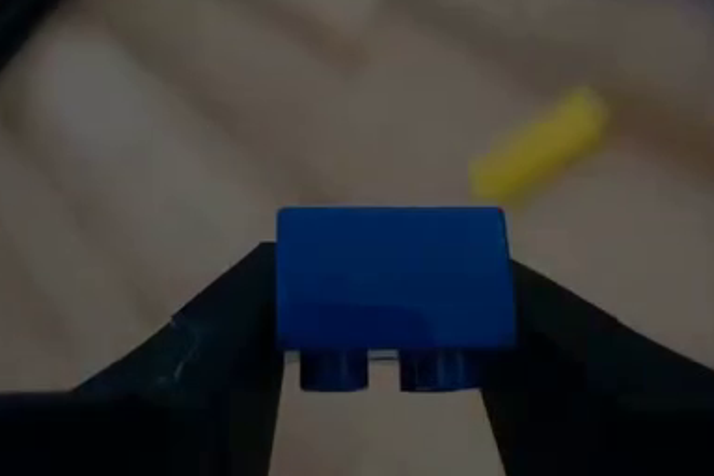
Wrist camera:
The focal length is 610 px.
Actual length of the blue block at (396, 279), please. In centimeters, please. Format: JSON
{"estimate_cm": 3.2}
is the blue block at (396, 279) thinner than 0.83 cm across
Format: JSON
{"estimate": false}
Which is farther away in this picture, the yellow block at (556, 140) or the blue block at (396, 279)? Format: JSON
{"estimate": "yellow block"}
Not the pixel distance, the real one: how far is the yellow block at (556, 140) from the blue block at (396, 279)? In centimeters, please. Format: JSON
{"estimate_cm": 24.7}
